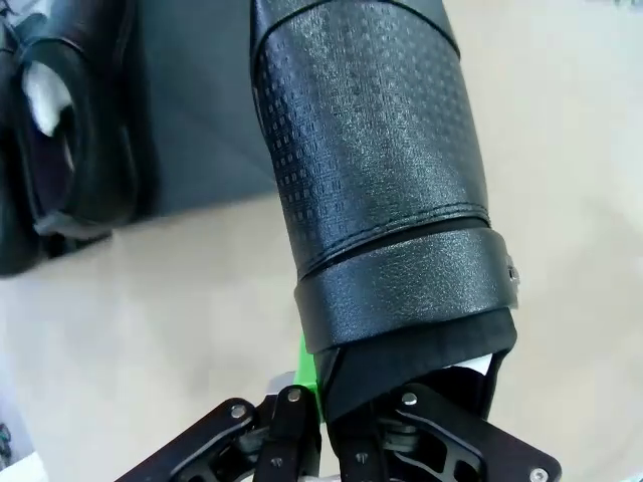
**Question:** Tell me the distance from the viewpoint to the black shoe at (377, 171). Measure in centimetres.
**Answer:** Approx. 9 cm.

**Question:** What is the depth value of the point at (383, 154) (centimetres)?
**Answer:** Approx. 9 cm.

**Question:** So is the point at (406, 366) further from the camera than 5 cm, would you say? True or false?
**Answer:** True.

**Question:** How far away from the viewer does the point at (305, 413) sit (centimetres)?
**Answer:** Approx. 10 cm.

**Question:** Calculate the distance from the point at (182, 119) to the black shoe at (377, 171). Measure in centimetres.
**Answer:** Approx. 21 cm.

**Question:** please estimate depth for the point at (68, 189)
Measure in centimetres.
**Answer:** Approx. 20 cm.

